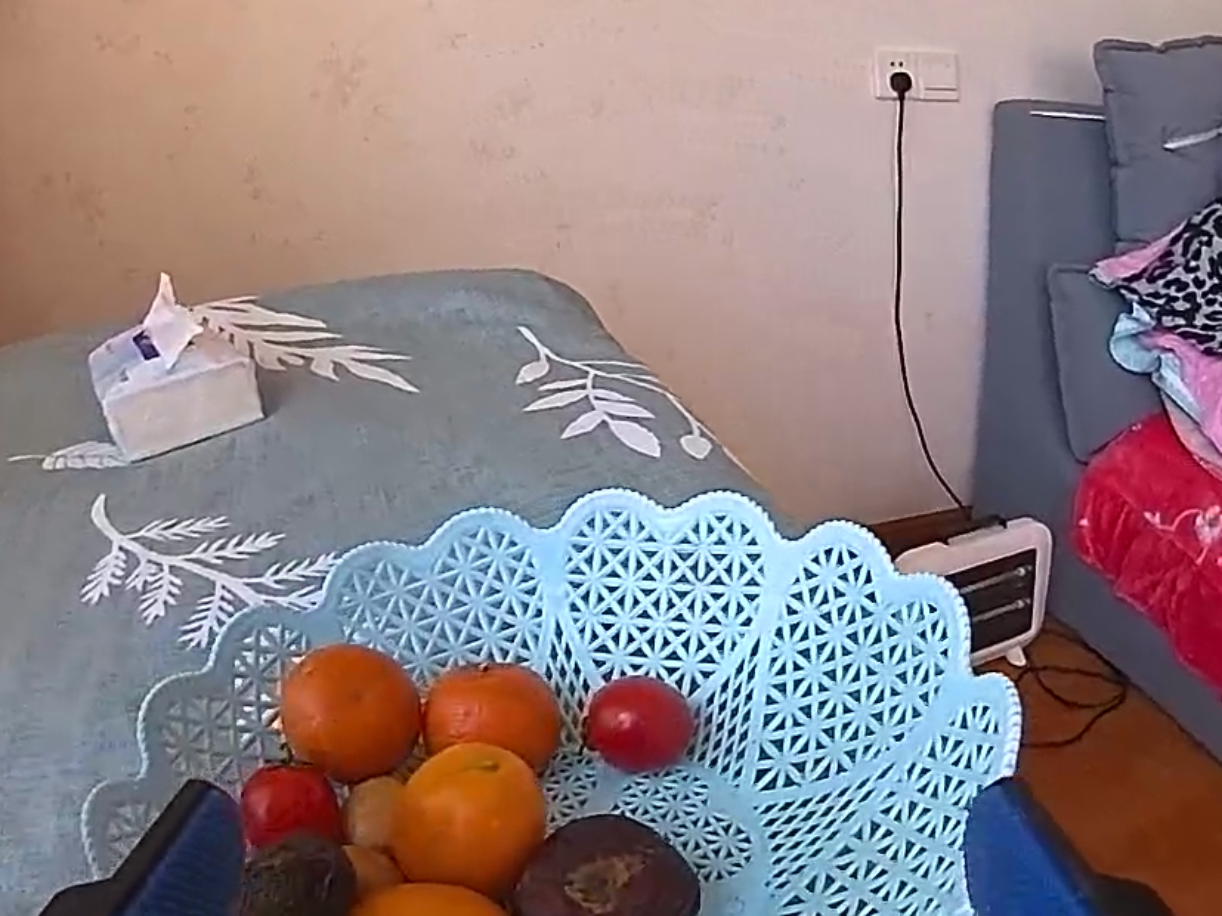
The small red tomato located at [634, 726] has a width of 1.2 inches.
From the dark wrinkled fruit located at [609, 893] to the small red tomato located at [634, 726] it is 2.5 inches.
